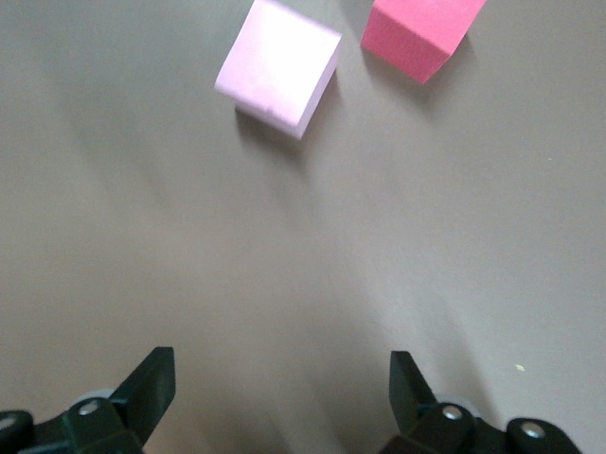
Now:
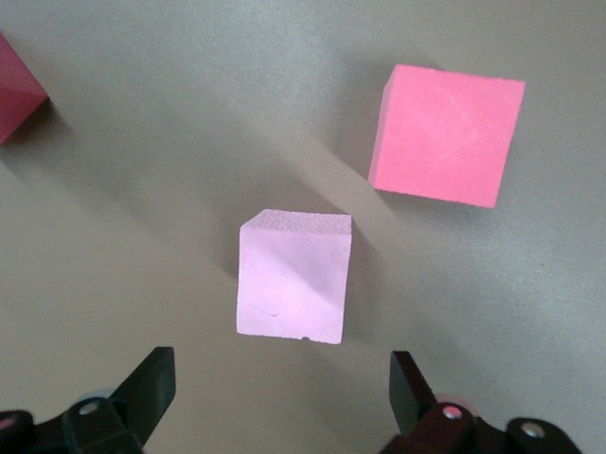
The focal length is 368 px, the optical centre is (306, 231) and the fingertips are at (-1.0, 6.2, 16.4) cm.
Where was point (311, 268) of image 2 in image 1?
[297, 51]
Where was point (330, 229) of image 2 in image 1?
[324, 29]
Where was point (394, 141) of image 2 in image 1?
out of view
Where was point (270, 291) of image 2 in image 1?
[257, 58]
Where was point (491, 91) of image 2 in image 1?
out of view
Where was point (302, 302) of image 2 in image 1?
[280, 76]
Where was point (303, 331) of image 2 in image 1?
[271, 100]
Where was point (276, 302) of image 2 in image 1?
[257, 67]
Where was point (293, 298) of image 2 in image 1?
[272, 70]
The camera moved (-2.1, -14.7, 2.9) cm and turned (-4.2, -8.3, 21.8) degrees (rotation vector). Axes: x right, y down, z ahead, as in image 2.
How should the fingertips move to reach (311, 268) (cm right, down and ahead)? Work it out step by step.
In image 1: (297, 51)
Lens distortion: small
Without the rotation = (297, 51) rotated by (4.2, 8.3, -21.8) degrees = (276, 25)
Parallax in y = 25 - 268 = -243 px
Pixels from centre = 25 - 231 = -206 px
Depth = (focal length * move down - pixels from centre * move ahead) / parallax = (368 * (-14.7) - (-206) * 2.9) / (-243) = (-5409.6 - (-597.4)) / (-243) = -4812.2 / (-243) = 19.8 cm
Right of the camera = (x - centre x) * depth / focal length = (311 - 306) * 19.8 / 368 = 0.3 cm
Down from the camera = (y - centre y) * depth / focal length = (268 - 231) * 19.8 / 368 = 2.0 cm
Offset = (right, down, depth) - fingertips = (0.3, 2.0, 19.8) - (-1.0, 6.2, 16.4) = (1.3, -4.2, 3.4) cm
Between the fingers? no
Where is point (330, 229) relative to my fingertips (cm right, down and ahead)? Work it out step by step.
In image 1: (324, 29)
Lens distortion: small
Without the rotation = (324, 29) rotated by (4.2, 8.3, -21.8) degrees = (293, -10)
Parallax in y = -10 - 229 = -239 px
Pixels from centre = -10 - 231 = -241 px
Depth = (focal length * move down - pixels from centre * move ahead) / parallax = (368 * (-14.7) - (-241) * 2.9) / (-239) = (-5409.6 - (-698.9)) / (-239) = -4710.7 / (-239) = 19.7 cm
Right of the camera = (x - centre x) * depth / focal length = (330 - 306) * 19.7 / 368 = 1.3 cm
Down from the camera = (y - centre y) * depth / focal length = (229 - 231) * 19.7 / 368 = -0.1 cm
Offset = (right, down, depth) - fingertips = (1.3, -0.1, 19.7) - (-1.0, 6.2, 16.4) = (2.3, -6.3, 3.3) cm
Between the fingers? no
